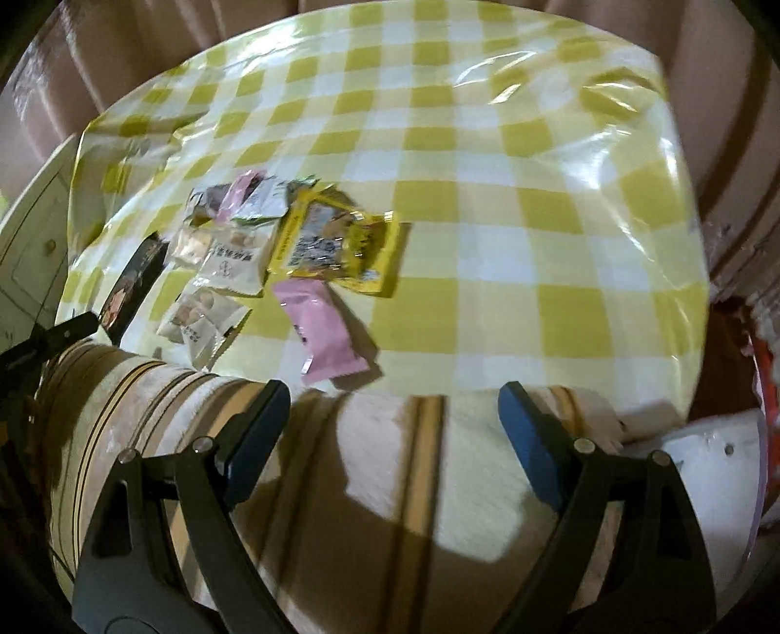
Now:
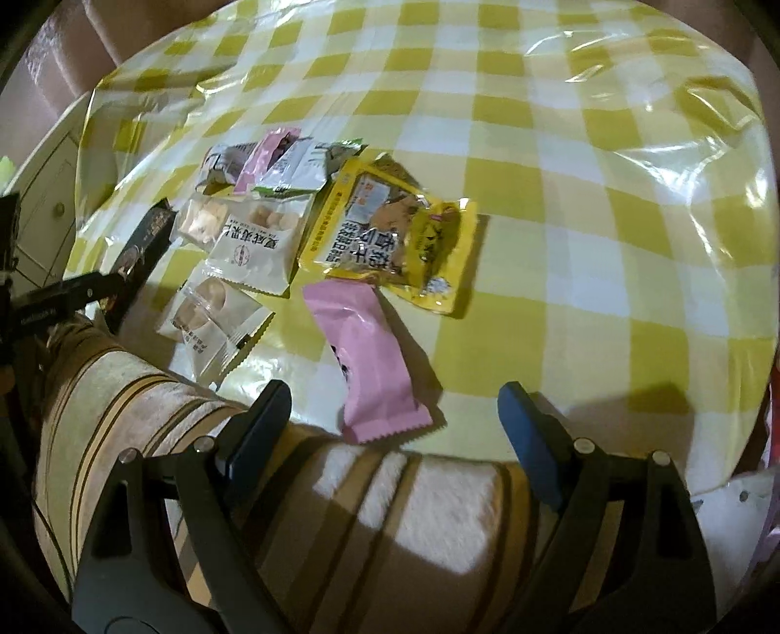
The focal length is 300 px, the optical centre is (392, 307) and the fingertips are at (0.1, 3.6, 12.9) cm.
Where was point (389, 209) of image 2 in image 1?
[333, 224]
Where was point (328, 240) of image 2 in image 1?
[289, 250]
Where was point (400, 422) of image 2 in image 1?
[344, 369]
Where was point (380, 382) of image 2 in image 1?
[328, 341]
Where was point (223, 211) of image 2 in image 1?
[208, 238]
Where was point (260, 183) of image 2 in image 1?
[236, 215]
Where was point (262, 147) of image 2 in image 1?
[236, 186]
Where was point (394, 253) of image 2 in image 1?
[337, 254]
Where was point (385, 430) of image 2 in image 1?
[332, 374]
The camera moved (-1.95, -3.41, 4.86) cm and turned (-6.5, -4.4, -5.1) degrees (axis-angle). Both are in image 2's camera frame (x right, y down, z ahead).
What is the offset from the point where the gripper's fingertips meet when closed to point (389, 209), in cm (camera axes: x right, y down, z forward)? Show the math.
In image 1: (333, 224)
Lens distortion: too large to triangulate
Depth ≈ 15.7 cm
Right of the camera ≈ -0.2 cm
Down from the camera ≈ -5.3 cm
From the fingertips = (right, down, depth) - fingertips = (-0.2, -5.3, 15.7) - (0.1, 3.6, 12.9) = (-0.3, -8.9, 2.8) cm
Between the fingers? no
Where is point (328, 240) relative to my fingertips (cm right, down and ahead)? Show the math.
In image 1: (289, 250)
Lens distortion: too large to triangulate
Depth ≈ 15.8 cm
Right of the camera ≈ -3.5 cm
Down from the camera ≈ -3.7 cm
From the fingertips = (right, down, depth) - fingertips = (-3.5, -3.7, 15.8) - (0.1, 3.6, 12.9) = (-3.6, -7.3, 2.9) cm
Between the fingers? no
